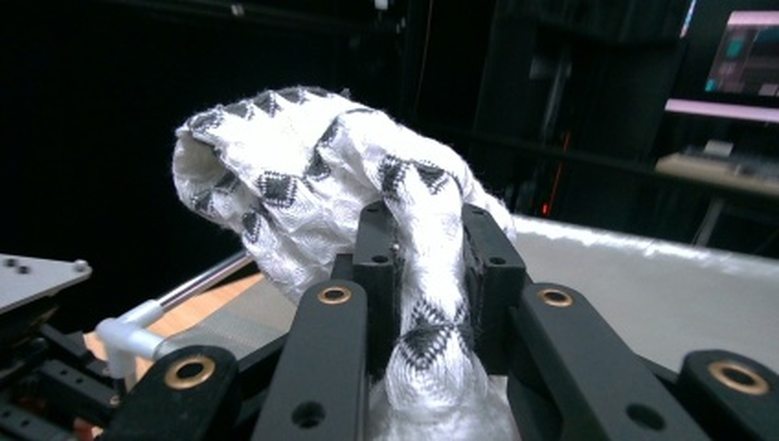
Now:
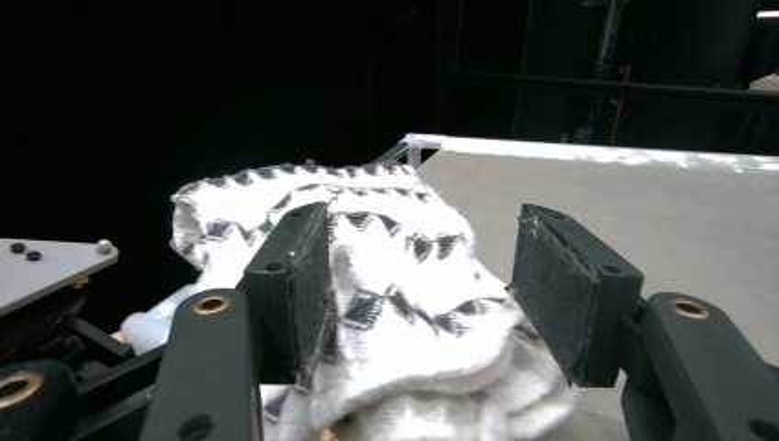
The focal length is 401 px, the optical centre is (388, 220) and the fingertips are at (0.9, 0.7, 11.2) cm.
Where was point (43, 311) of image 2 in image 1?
[26, 314]
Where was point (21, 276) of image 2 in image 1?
[11, 285]
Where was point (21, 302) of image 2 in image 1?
[13, 305]
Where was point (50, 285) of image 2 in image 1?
[35, 294]
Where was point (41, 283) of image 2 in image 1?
[28, 292]
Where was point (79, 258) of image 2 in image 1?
[59, 273]
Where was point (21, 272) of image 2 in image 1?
[11, 282]
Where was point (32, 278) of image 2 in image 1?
[20, 287]
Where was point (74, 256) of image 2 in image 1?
[54, 271]
